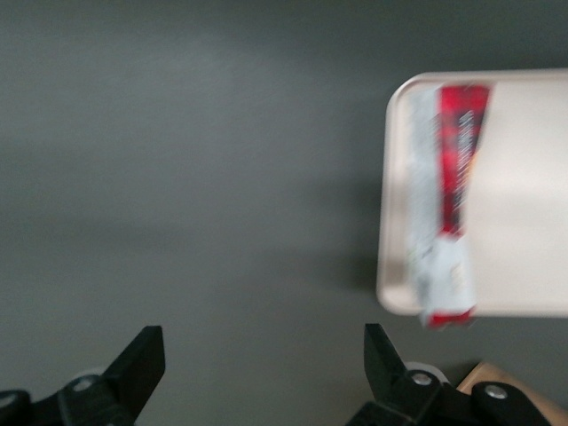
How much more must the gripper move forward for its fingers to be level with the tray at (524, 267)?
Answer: The tray at (524, 267): 224 millimeters.
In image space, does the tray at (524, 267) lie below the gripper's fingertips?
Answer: No.
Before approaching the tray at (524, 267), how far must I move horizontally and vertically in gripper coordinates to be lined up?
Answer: The gripper should go 287 millimeters to the right and 43 millimeters down.
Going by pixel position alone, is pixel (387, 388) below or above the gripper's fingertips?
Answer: In the image, pixel (387, 388) is below the gripper's fingertips.
